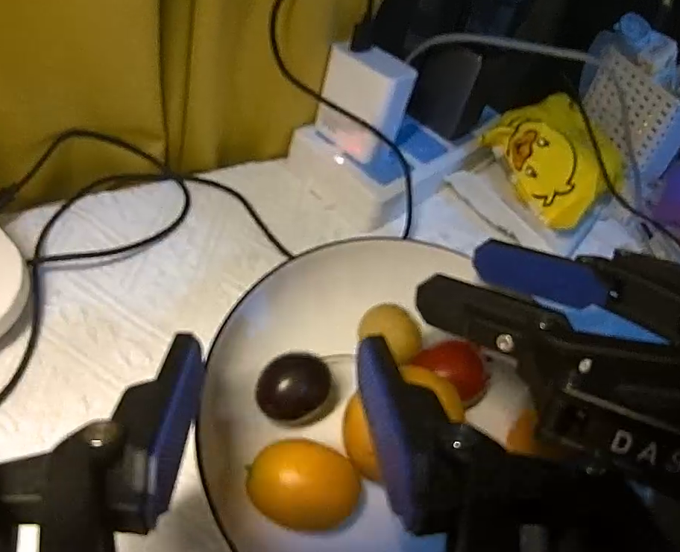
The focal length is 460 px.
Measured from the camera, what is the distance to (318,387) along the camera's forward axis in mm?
155

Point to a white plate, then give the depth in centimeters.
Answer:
(250,544), 12.2 centimeters

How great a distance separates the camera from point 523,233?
27.3cm

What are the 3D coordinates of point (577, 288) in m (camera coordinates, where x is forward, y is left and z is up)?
(0.167, -0.096, -0.007)

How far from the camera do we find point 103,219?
8.35 inches

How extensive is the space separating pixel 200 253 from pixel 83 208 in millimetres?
70

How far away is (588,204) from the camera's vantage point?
26.3 centimetres

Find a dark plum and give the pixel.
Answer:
(292, 389)

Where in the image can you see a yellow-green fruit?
(389,329)

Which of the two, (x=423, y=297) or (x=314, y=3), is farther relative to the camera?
(x=314, y=3)

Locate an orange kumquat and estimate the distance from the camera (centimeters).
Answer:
[303,486], 12.9 centimeters

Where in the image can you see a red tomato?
[455,366]

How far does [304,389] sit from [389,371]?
0.054 meters

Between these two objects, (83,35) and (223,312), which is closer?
(83,35)

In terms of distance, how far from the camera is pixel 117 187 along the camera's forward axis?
9.01 inches

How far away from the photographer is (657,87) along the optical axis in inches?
12.00

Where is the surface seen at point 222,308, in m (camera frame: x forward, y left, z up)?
(0.203, 0.053, -0.015)

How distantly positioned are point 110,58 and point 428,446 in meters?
0.193

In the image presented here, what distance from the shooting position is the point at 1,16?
0.119m

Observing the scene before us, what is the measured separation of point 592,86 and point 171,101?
1.249 ft

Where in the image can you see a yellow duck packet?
[552,171]

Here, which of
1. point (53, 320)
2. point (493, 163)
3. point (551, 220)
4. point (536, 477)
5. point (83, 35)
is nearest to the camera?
point (536, 477)

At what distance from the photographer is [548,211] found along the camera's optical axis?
0.894 ft
